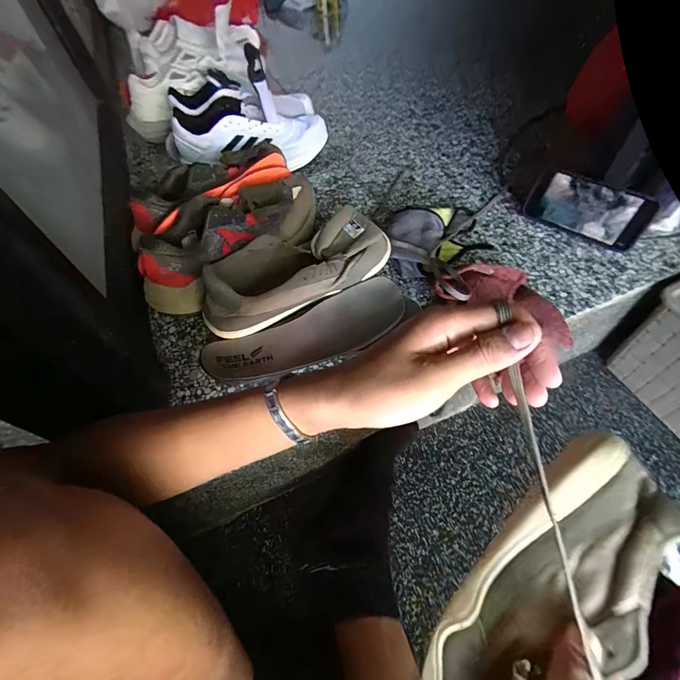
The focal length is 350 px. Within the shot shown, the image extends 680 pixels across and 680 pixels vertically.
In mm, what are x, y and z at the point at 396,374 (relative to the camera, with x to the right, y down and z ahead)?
(33, 20, 203)

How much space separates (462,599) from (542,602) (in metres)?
0.053

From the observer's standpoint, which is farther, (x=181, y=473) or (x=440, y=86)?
(x=440, y=86)

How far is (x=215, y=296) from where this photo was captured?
1.335 ft

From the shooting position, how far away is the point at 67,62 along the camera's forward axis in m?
0.743

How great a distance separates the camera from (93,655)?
0.489 ft

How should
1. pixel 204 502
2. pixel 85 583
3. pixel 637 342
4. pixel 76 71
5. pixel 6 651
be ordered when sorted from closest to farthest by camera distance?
1. pixel 6 651
2. pixel 85 583
3. pixel 204 502
4. pixel 637 342
5. pixel 76 71

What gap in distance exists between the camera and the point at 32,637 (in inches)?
4.79

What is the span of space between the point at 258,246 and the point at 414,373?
346 mm

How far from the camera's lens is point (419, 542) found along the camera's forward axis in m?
0.486

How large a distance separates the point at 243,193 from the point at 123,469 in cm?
40.7

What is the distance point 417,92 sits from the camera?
2.966 feet

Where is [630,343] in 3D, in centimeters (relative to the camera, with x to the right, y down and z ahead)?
(46.5, 0.6, 55.4)

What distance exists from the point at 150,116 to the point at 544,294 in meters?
0.839

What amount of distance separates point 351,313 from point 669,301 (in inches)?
17.31

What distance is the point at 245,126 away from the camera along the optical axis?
647 millimetres

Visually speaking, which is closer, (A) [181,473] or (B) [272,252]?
(A) [181,473]

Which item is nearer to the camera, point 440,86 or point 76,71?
point 76,71

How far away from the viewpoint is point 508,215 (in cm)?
59.9

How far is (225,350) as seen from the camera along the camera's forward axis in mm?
446

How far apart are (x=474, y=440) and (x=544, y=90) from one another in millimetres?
844

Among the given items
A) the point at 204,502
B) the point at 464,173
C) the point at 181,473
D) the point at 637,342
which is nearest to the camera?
the point at 181,473

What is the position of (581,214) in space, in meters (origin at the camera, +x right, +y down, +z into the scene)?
(0.376, -0.195, 0.539)
